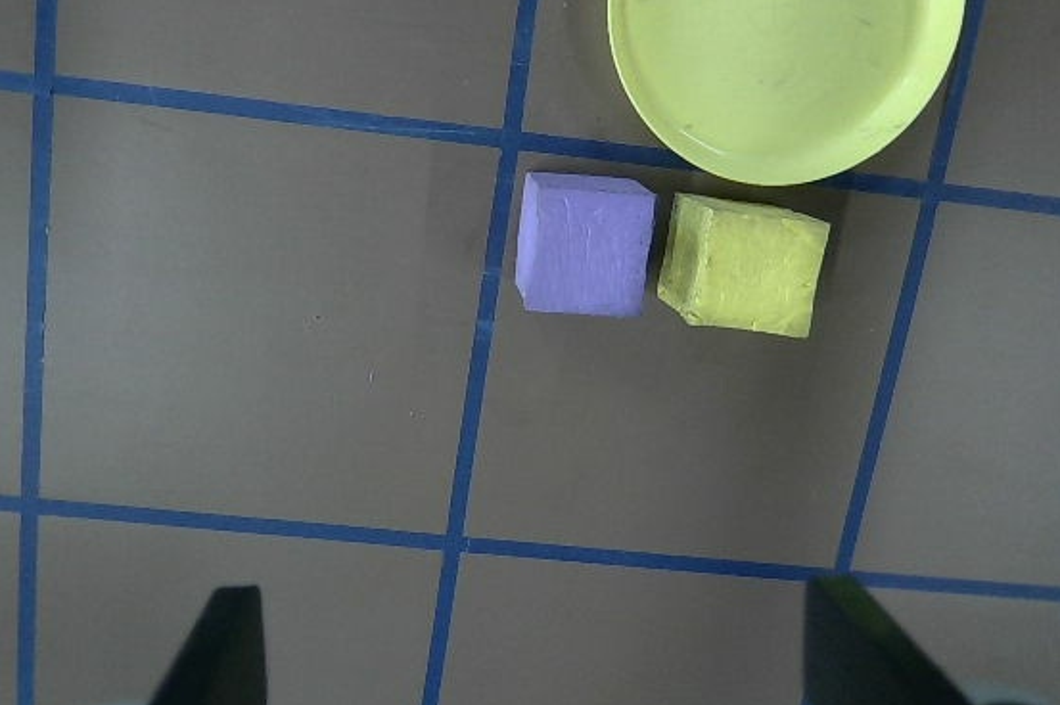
Between the block at (744, 261) and the image centre, which has the smaller pixel x-coordinate, the centre or the object?
Answer:
the centre
Which thirds line could the block at (744, 261) reach without crossing the centre of the frame: right or left?
Answer:
right
